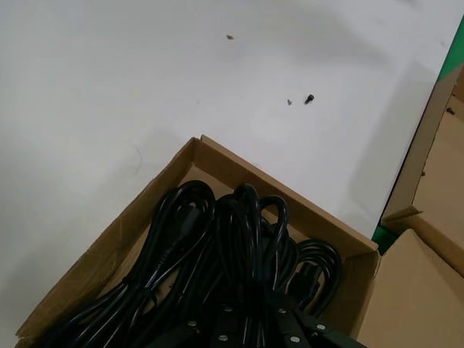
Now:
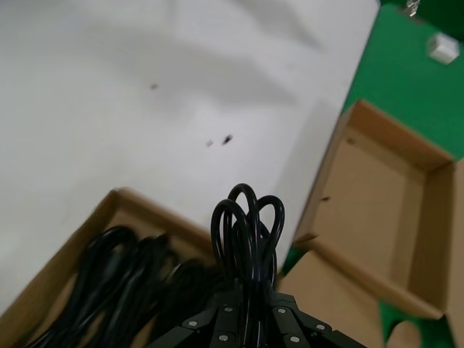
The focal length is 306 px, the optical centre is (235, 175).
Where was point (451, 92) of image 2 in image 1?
out of view
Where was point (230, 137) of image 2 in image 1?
[311, 97]
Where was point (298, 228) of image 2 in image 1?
[388, 204]
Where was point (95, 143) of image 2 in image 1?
[169, 94]
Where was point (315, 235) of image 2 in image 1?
[417, 211]
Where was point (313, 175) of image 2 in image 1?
[405, 147]
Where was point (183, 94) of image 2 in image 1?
[262, 48]
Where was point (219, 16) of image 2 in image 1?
out of view
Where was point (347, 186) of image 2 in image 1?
[445, 162]
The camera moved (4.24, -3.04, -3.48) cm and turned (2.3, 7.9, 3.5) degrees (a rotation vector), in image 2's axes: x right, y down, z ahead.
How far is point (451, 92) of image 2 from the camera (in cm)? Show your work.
In image 1: out of view, so can't triangulate
Depth ~ 61.1 cm
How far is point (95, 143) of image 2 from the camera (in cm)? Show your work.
In image 1: (169, 94)
Lens distortion: small
With the camera's turn undone = (169, 94) rotated by (-2.3, -7.9, -3.5) degrees = (119, 110)
Parallax in y = 110 - 143 = -33 px
Pixels from centre = 110 - 175 = -65 px
Depth = (focal length * move down - pixels from centre * move ahead) / parallax = (306 * (-3.04) - (-65) * (-3.48)) / (-33) = (-930.24 - 226.2) / (-33) = -1156.44 / (-33) = 35.0 cm
